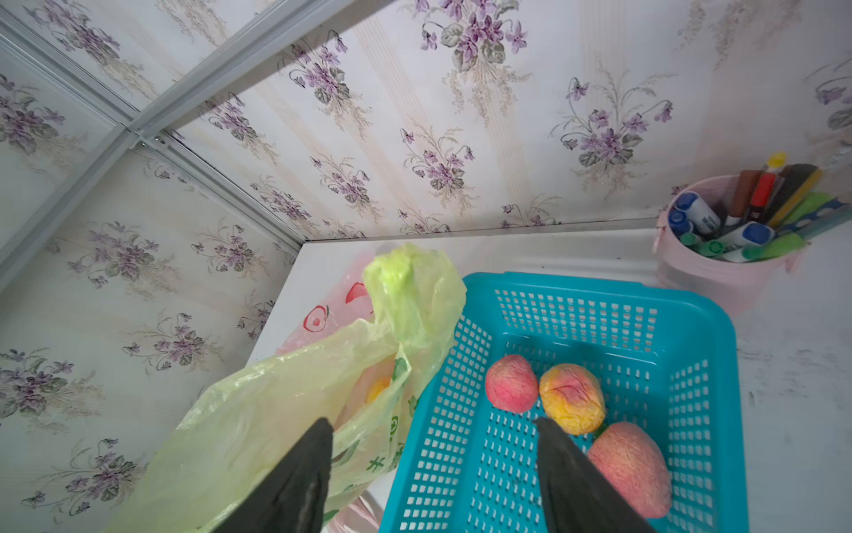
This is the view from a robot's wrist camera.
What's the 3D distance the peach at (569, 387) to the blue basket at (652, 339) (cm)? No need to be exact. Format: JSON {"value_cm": 10}
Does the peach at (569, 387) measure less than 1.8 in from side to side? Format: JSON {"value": false}
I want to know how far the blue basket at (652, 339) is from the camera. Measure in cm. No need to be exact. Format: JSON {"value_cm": 32}
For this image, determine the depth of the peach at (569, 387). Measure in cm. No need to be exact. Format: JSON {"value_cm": 32}
